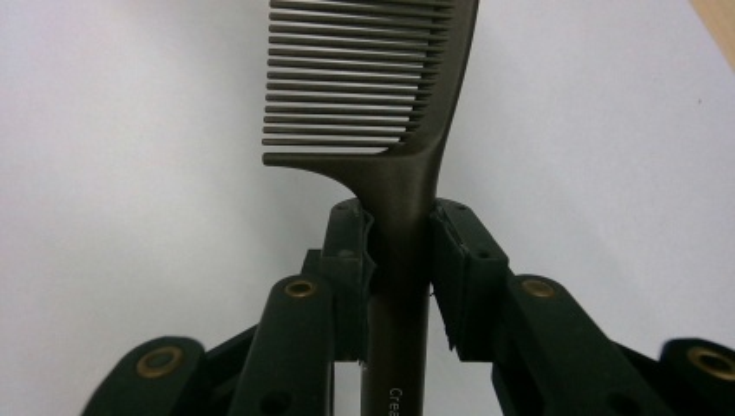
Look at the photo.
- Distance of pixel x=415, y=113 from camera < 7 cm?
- no
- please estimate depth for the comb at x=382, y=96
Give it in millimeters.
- 84 mm
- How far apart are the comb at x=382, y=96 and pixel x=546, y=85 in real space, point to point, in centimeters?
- 14.4 cm
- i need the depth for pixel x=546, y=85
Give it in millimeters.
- 191 mm
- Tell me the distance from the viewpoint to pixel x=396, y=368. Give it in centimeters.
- 9.1 cm
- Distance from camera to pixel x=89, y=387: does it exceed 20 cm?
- no
